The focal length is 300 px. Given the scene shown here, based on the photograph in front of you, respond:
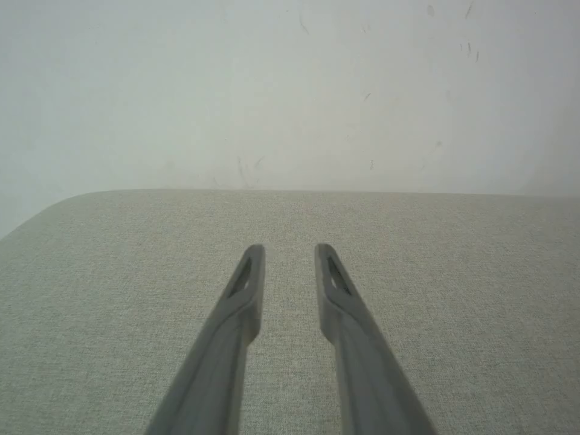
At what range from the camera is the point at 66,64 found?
0.53 m

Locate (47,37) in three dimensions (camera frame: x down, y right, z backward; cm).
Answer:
(-30.9, -41.7, -50.2)

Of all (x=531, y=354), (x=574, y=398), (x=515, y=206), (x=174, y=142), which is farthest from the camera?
(x=174, y=142)

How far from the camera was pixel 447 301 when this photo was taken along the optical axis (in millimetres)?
252

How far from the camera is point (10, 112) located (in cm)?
57.5

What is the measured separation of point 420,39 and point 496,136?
25.0 cm

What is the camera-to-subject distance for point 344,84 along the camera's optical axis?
0.53 m

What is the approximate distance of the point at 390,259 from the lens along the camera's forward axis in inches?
11.81

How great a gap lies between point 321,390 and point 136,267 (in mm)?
210

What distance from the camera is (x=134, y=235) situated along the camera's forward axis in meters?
0.35

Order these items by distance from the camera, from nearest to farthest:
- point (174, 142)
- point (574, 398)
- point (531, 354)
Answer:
1. point (574, 398)
2. point (531, 354)
3. point (174, 142)

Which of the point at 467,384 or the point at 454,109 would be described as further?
the point at 454,109

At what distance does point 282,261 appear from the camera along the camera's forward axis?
30.0 cm

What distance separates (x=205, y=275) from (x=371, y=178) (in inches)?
17.56

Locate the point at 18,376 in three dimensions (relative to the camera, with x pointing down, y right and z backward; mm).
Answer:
(111, -189, -209)

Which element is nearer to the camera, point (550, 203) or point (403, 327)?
point (403, 327)

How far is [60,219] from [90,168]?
0.28 m

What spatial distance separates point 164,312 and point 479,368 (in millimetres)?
240

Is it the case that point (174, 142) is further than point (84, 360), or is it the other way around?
point (174, 142)

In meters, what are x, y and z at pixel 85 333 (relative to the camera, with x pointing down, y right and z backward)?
(0.090, -0.159, -0.237)

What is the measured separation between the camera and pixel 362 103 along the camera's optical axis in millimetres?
544

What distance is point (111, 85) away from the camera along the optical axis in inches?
21.42

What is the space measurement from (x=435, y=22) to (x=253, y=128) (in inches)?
14.22
